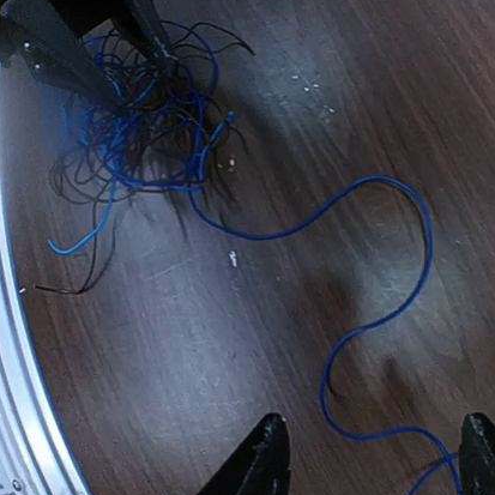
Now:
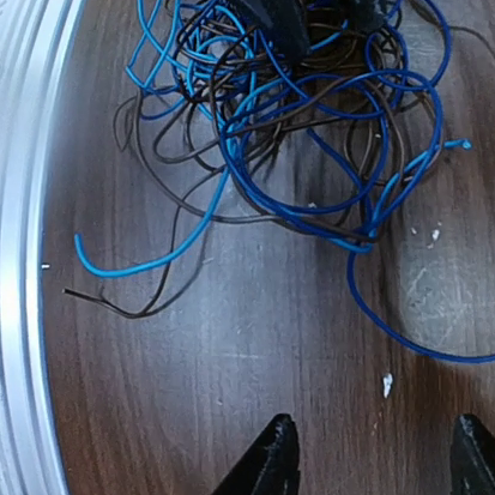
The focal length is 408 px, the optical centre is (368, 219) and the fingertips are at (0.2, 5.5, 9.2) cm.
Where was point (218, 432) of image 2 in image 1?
[150, 336]
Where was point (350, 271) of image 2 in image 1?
[194, 205]
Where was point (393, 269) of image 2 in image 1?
[219, 197]
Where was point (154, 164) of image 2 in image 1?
[77, 186]
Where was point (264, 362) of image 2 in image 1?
[162, 276]
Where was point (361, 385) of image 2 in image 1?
[218, 263]
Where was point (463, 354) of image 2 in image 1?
[276, 231]
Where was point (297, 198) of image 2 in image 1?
[155, 179]
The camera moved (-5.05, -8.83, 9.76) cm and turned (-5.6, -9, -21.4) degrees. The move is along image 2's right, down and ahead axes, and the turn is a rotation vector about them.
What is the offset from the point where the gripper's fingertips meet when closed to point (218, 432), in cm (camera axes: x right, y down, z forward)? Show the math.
Same point in image 1: (150, 336)
Lens distortion: too large to triangulate
Depth ~ 15.1 cm
Right of the camera ~ -6.4 cm
Down from the camera ~ 9.2 cm
From the fingertips = (right, down, depth) - fingertips = (-6.4, 9.2, 15.1) - (0.2, 5.5, 9.2) = (-6.6, 3.7, 5.9) cm
Between the fingers? no
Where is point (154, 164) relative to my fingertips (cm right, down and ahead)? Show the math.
Same point in image 1: (77, 186)
Lens distortion: too large to triangulate
Depth ~ 17.0 cm
Right of the camera ~ -9.9 cm
Down from the camera ~ -2.5 cm
From the fingertips = (right, down, depth) - fingertips = (-9.9, -2.5, 17.0) - (0.2, 5.5, 9.2) = (-10.1, -8.0, 7.8) cm
Between the fingers? no
